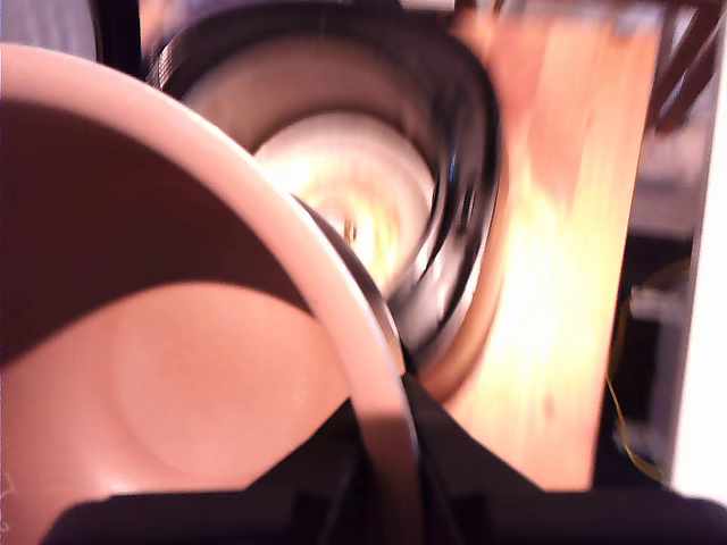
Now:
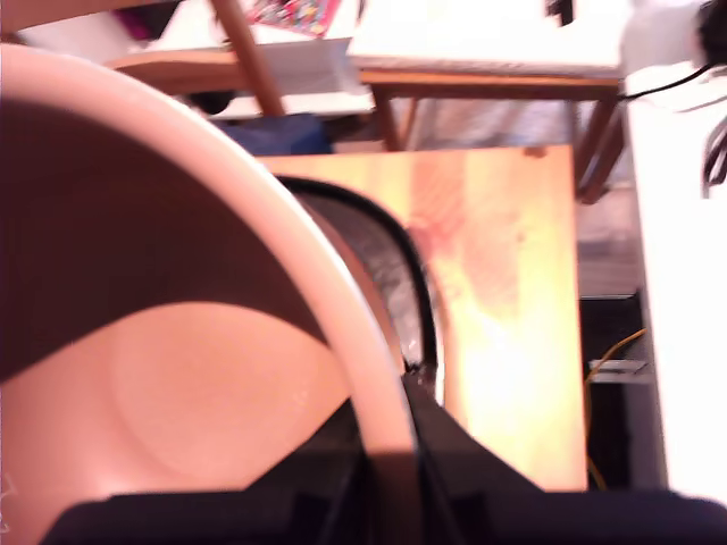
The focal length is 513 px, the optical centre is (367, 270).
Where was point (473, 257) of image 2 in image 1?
[536, 141]
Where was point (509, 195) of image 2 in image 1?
[585, 84]
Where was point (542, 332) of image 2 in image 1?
[592, 219]
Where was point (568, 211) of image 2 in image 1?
[643, 107]
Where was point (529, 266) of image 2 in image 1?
[592, 156]
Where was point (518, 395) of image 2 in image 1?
[556, 273]
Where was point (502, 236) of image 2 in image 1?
[570, 124]
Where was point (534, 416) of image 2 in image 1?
[568, 292]
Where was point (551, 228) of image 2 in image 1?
[622, 122]
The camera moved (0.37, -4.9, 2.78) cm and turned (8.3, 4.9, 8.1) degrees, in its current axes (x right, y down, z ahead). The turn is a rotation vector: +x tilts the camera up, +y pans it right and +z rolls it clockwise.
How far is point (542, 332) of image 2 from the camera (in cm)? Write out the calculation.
In image 1: (592, 219)
Lens distortion: small
With the camera's turn undone = (592, 219) rotated by (-8.3, -4.9, -8.1) degrees = (536, 267)
Disparity in y = 267 - 332 = -65 px
Pixels from centre = 267 - 270 = -3 px
Depth = (focal length * move down - pixels from centre * move ahead) / disparity = (513 * (-4.9) - (-3) * 2.78) / (-65) = (-2513.7 - (-8.34)) / (-65) = -2505.36 / (-65) = 38.5 cm
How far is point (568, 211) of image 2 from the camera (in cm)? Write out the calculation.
In image 1: (643, 107)
Lens distortion: small
With the camera's turn undone = (643, 107) rotated by (-8.3, -4.9, -8.1) degrees = (561, 159)
Disparity in y = 159 - 211 = -52 px
Pixels from centre = 159 - 270 = -111 px
Depth = (focal length * move down - pixels from centre * move ahead) / disparity = (513 * (-4.9) - (-111) * 2.78) / (-52) = (-2513.7 - (-308.58)) / (-52) = -2205.12 / (-52) = 42.4 cm
